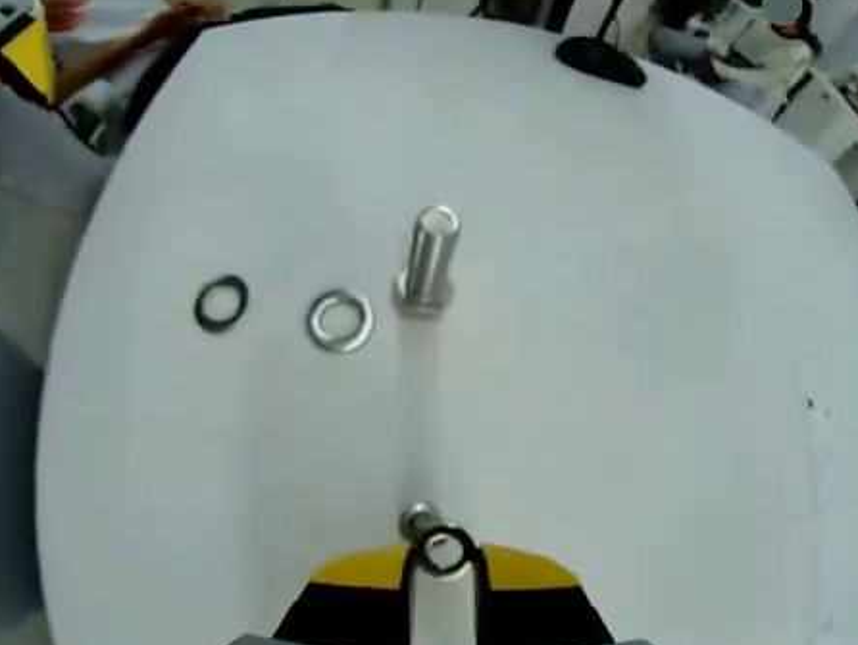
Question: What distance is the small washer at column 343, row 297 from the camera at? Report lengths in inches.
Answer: Its depth is about 8.4 inches.

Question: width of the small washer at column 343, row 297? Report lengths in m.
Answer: That'd be about 0.035 meters.

